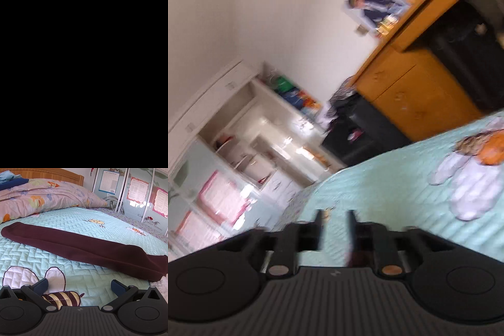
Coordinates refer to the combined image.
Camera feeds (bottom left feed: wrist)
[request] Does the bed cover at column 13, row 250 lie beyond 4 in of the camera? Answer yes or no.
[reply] Yes.
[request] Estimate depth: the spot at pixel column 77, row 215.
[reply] 522 mm.
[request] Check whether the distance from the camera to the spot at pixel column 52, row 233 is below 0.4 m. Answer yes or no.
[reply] Yes.
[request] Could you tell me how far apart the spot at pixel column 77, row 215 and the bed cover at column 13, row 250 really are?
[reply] 425 mm.
